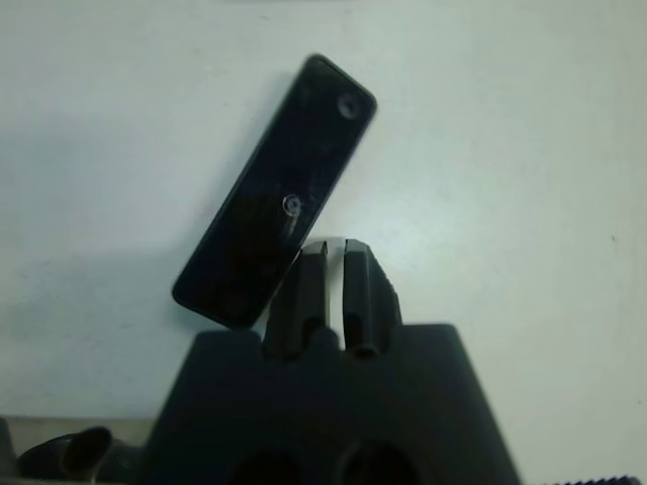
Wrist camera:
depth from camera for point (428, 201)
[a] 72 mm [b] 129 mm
[b]

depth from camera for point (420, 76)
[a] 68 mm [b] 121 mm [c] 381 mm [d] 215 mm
[b]

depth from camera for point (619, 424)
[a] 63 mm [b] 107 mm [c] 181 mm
[c]

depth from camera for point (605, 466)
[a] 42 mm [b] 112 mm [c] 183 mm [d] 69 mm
[c]

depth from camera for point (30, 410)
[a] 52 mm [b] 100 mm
[b]

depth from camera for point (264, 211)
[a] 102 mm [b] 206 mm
[a]

